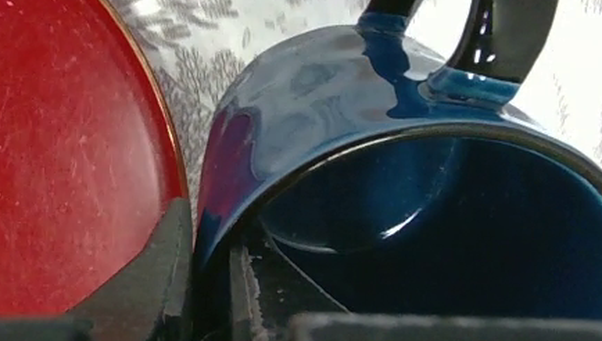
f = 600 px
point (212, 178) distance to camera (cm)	13.2
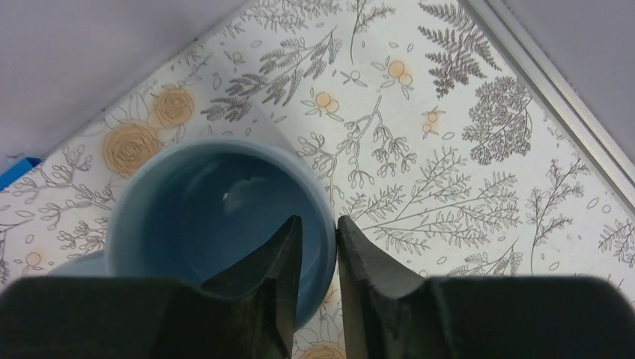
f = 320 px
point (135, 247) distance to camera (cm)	14.2
